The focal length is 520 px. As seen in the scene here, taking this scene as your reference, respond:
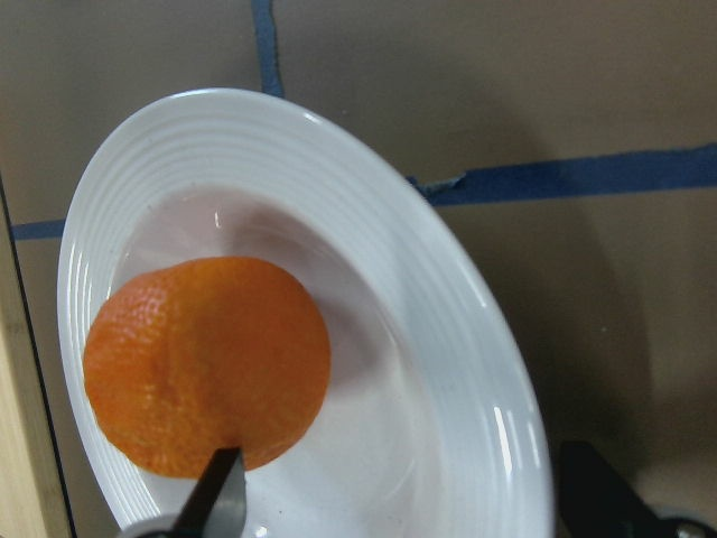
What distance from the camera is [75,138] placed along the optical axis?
266 mm

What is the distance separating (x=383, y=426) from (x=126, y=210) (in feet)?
0.417

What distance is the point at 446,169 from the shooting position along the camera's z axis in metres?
0.154

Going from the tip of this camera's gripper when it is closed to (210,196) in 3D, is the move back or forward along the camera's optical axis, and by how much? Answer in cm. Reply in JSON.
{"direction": "forward", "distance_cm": 1.9}

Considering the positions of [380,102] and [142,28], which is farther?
[142,28]

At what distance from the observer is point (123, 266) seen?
215mm

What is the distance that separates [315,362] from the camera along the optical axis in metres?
0.162

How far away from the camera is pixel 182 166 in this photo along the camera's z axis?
17.7cm

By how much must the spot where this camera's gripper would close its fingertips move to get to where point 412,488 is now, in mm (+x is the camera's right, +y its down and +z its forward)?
(5, 13, 10)

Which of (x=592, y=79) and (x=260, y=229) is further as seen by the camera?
(x=260, y=229)

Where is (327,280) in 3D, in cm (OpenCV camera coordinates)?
(-1.3, 0.5, 17.3)

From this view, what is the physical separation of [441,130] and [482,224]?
30mm

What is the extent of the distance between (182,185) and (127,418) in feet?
0.261

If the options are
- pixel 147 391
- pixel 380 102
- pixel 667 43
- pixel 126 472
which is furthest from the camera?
pixel 126 472

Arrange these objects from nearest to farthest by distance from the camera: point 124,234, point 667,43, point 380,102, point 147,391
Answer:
1. point 667,43
2. point 147,391
3. point 380,102
4. point 124,234

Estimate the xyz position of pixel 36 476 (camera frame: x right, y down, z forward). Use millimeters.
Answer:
(-228, 147, 356)

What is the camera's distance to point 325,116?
176mm

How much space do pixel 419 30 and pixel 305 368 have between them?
0.106 m

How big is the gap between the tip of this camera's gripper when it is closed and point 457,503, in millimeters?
22

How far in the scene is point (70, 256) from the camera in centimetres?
22.4

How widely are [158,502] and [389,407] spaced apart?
0.135 m

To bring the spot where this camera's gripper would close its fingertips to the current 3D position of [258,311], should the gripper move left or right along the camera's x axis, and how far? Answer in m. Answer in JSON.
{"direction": "left", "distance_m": 0.042}

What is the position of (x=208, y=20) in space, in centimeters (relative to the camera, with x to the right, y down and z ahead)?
(-6.0, -9.3, 19.7)

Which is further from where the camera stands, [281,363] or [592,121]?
[281,363]

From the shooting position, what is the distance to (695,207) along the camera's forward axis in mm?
121

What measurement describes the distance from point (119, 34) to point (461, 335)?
0.205m

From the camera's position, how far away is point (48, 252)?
30.7cm
